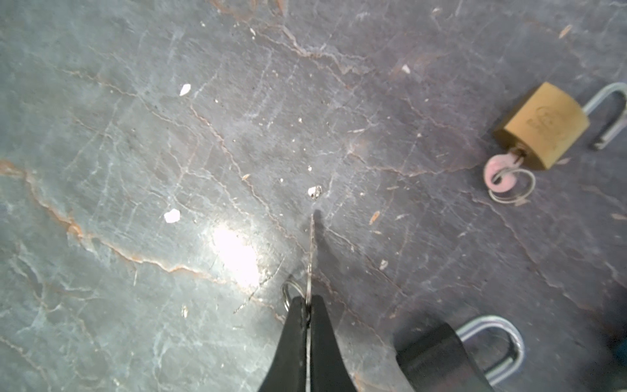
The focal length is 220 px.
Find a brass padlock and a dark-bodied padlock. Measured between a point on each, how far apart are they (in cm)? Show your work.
Brass padlock: pixel (545, 124), depth: about 9.0 cm
Dark-bodied padlock: pixel (436, 364), depth: about 9.3 cm
Difference in the image plane: about 10.4 cm
Depth difference = 9.3 - 9.0 = 0.3 cm
Straight-line distance = sqrt(difference in the image plane^2 + depth difference^2) = sqrt(10.4^2 + 0.3^2) = 10.4 cm
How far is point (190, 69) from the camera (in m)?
0.110
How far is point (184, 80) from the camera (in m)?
0.110
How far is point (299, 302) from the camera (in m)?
0.088
